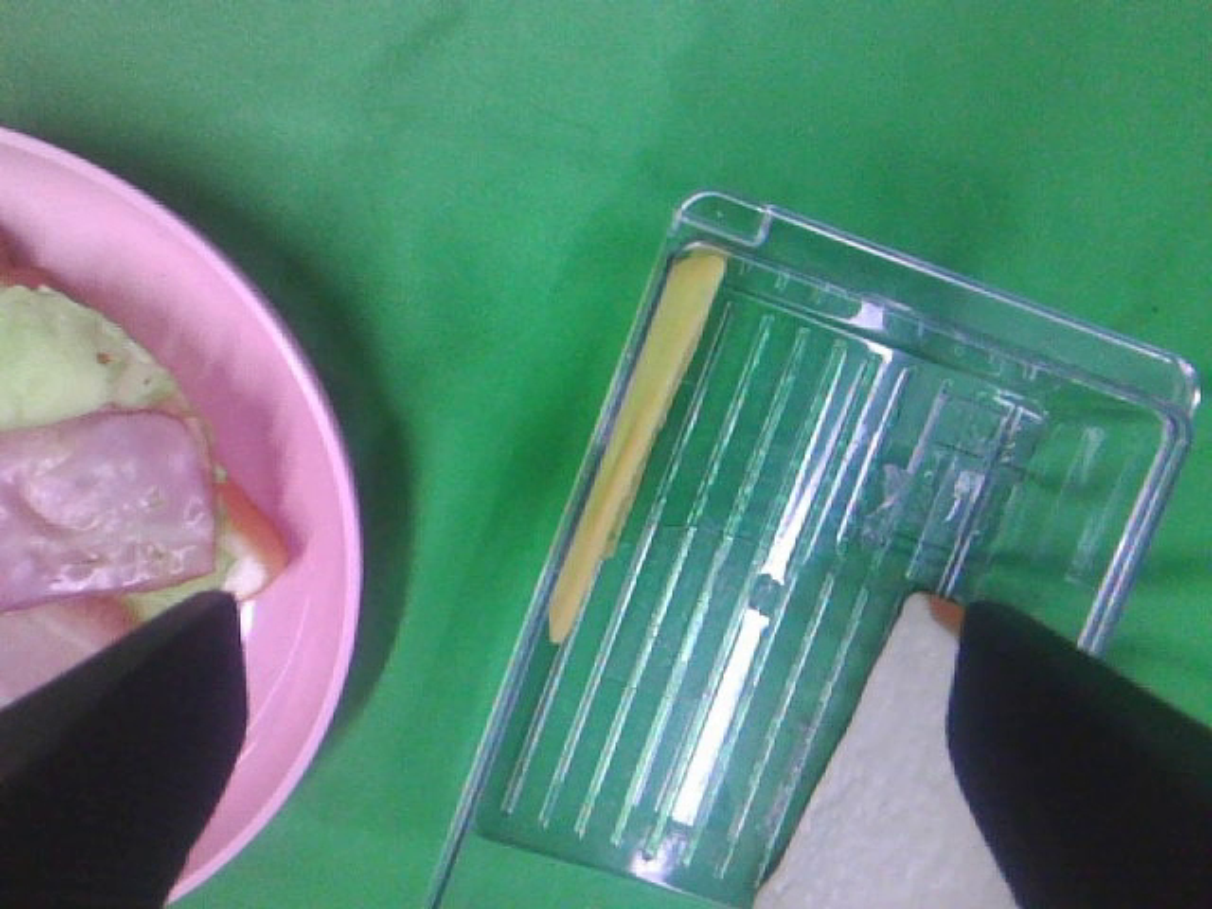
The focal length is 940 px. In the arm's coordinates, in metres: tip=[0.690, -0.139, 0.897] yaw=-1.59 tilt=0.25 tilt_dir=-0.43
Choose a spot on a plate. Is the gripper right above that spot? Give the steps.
Plate: at (116, 247)
Spot straight below the gripper: (541, 463)
Offset right in the picture ≈ -0.103 m
Offset up in the picture ≈ 0.057 m
Picture right, in the arm's axes = (cos(yaw), sin(yaw)) = (cos(-1.59), sin(-1.59)) = (-0.019, -1.000)
Picture up, in the arm's axes = (-sin(yaw), cos(yaw)) = (1.000, -0.019)
Move = offset right × picture right + offset up × picture up = -0.103 × (-0.019, -1.000) + 0.057 × (1.000, -0.019) = (0.059, 0.102) m
New position = tip + move = (0.690, -0.139) + (0.059, 0.102) = (0.749, -0.037) m
Distance to move = √(0.059² + 0.102²) = 0.118 m
Lined up (within 0.02 m)? 0.118 ≥ 0.02, so no
